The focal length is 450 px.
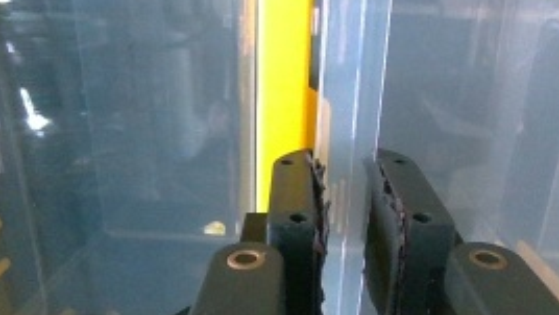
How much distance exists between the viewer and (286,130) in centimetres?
9.0

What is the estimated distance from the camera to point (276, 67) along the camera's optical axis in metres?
0.101

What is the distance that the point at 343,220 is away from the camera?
0.089 meters

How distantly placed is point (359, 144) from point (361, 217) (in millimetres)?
15

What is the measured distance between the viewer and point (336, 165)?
0.285 feet

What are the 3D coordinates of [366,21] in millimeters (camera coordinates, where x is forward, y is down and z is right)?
(78, -23, 15)

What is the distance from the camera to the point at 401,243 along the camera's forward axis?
77mm

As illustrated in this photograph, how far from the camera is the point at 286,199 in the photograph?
0.264 feet

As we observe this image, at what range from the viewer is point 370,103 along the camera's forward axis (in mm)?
82

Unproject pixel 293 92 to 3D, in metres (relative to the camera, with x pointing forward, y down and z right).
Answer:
(0.094, -0.013, 0.003)

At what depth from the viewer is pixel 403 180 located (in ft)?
0.284

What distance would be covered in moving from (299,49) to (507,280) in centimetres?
5.7

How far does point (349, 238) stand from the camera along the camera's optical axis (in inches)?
3.51

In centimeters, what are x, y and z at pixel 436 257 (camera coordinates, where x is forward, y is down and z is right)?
(7.6, 1.7, 2.7)

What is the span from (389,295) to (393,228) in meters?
0.013
